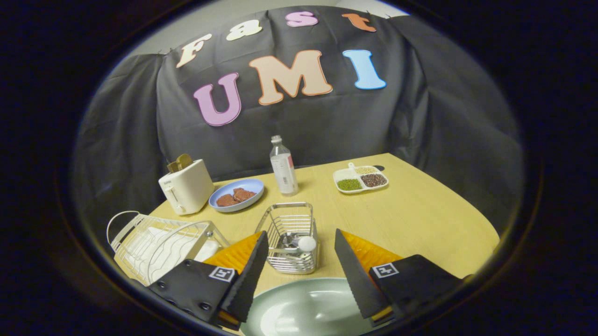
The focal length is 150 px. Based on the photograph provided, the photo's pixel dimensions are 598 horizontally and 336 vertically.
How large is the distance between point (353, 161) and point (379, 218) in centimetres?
39.1

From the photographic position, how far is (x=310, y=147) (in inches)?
30.20

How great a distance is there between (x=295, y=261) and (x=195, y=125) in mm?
966

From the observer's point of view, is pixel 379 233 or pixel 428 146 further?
pixel 428 146

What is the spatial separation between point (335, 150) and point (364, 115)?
0.857 feet

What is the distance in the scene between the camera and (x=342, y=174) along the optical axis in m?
0.50

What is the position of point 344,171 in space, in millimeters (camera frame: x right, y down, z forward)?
(150, -13, 519)

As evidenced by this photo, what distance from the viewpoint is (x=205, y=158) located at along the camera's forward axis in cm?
81.6

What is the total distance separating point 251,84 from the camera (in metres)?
0.65

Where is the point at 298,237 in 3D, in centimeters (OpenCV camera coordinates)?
(-0.4, 14.0, 27.3)

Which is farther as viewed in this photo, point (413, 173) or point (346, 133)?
point (346, 133)

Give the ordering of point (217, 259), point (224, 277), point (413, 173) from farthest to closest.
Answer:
point (413, 173)
point (217, 259)
point (224, 277)

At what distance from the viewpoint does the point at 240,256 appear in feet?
0.30

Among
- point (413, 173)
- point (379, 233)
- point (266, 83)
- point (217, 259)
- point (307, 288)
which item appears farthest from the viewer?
point (266, 83)

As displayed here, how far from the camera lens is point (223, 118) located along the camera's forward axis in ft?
2.37

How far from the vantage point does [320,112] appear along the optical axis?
27.35 inches

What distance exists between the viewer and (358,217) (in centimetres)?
31.5

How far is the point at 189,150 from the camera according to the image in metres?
0.79

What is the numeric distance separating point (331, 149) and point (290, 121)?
0.26 meters

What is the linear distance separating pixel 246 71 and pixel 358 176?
32.33 inches

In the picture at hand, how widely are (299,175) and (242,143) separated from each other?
0.41 metres

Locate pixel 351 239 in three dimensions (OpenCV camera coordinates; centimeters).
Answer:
(4.4, 6.5, 11.8)

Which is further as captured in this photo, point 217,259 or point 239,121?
point 239,121
